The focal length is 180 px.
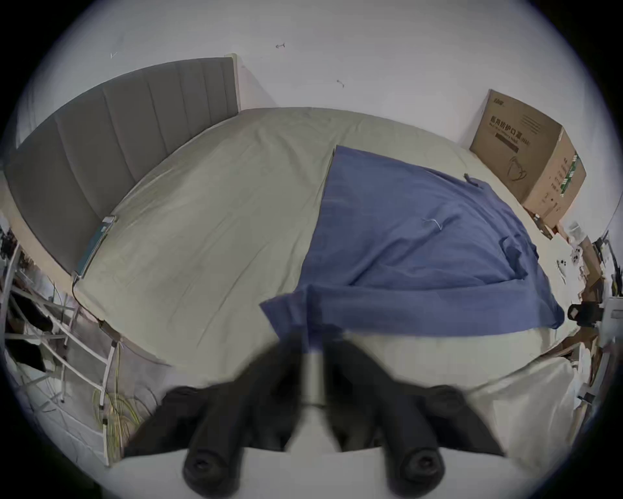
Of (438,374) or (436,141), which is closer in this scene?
(438,374)

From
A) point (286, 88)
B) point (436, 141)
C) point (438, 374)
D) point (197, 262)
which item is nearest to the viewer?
point (438, 374)

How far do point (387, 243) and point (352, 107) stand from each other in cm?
99.5

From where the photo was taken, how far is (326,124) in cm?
58.9

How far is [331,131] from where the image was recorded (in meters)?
0.539

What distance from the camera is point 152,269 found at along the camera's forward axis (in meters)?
0.200

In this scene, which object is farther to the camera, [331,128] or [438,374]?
[331,128]

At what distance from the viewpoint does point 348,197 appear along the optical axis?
0.303 metres

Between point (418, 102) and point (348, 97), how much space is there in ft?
1.326

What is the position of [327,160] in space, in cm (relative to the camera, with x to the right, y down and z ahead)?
(3.6, -20.4, 38.8)

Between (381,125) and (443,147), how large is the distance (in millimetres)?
319

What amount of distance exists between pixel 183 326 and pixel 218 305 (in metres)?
0.050

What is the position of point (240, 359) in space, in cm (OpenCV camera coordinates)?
(-6.9, 10.5, 15.0)

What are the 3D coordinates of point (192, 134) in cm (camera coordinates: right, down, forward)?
(-46.9, -45.5, 53.4)

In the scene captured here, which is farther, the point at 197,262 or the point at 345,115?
the point at 345,115

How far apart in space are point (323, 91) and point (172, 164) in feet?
2.816

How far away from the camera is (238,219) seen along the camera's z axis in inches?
10.36

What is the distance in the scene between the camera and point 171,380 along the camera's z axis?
0.404ft

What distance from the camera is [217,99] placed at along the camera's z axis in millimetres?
598

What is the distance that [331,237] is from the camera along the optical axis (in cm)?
24.3

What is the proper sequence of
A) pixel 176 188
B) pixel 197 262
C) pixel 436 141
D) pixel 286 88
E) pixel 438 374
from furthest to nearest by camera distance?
1. pixel 286 88
2. pixel 436 141
3. pixel 176 188
4. pixel 197 262
5. pixel 438 374

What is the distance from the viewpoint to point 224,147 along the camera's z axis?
441mm

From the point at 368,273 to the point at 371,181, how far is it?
0.717 ft
